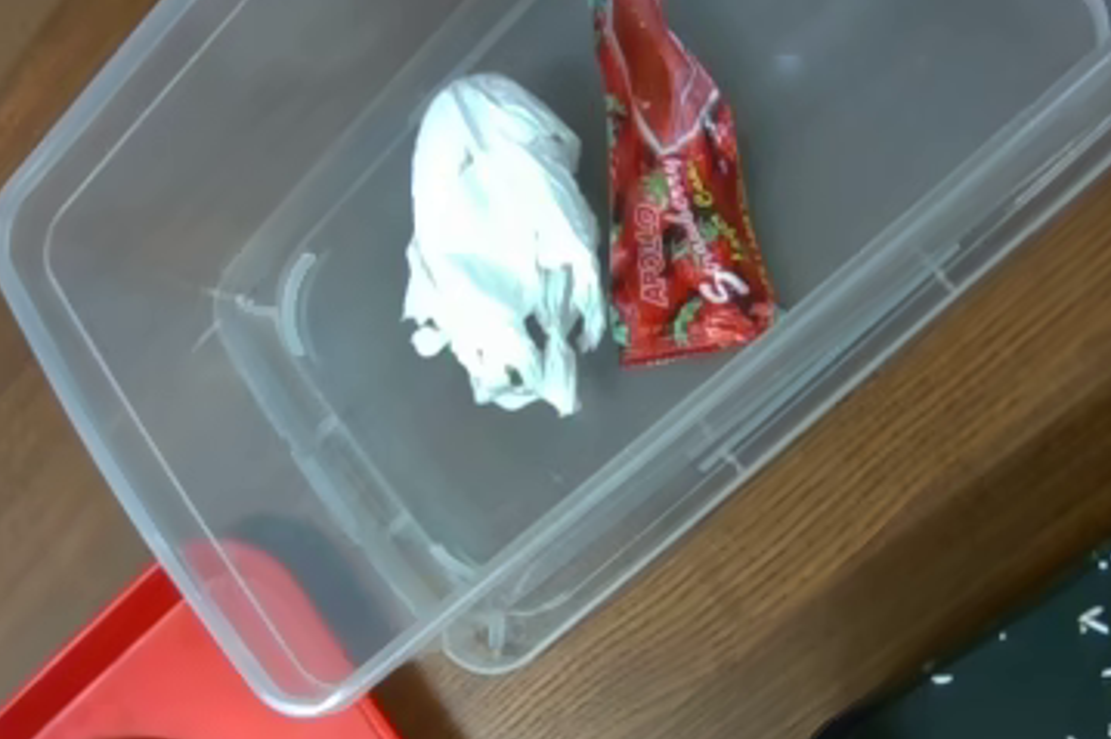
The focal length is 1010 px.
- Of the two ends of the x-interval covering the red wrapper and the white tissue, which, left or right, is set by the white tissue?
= left
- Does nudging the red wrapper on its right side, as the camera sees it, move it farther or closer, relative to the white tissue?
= closer
